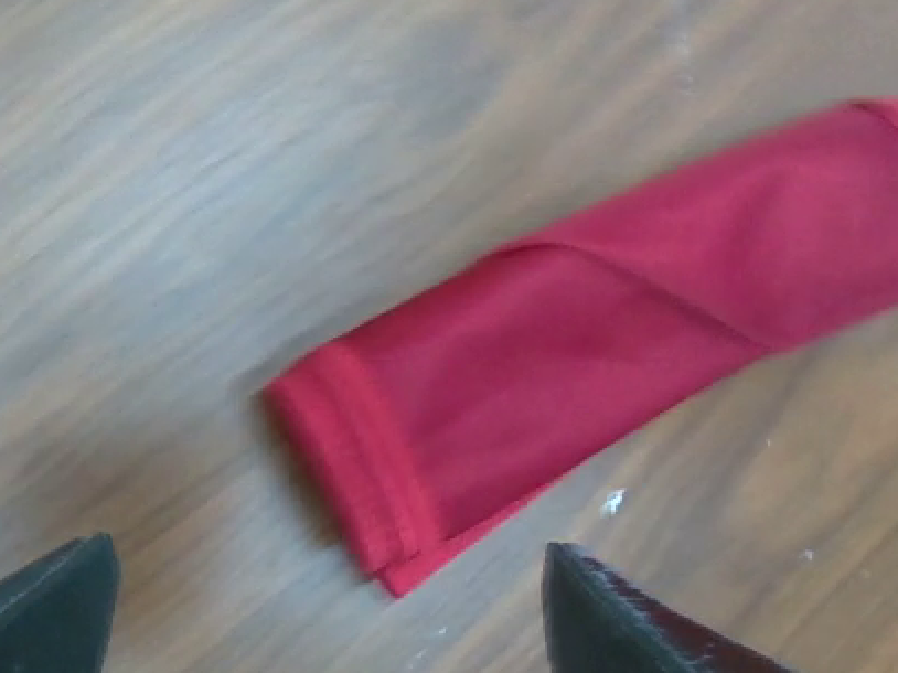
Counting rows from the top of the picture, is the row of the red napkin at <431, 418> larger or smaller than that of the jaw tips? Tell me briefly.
The row number is smaller for the red napkin at <431, 418>.
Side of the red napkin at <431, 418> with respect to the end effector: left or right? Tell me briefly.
To center on the red napkin at <431, 418>, the arm must translate right.
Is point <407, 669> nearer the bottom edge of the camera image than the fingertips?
Yes.
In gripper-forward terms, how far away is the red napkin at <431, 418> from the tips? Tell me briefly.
The gripper's remaining advance to be level with the red napkin at <431, 418> is 0.075 m.
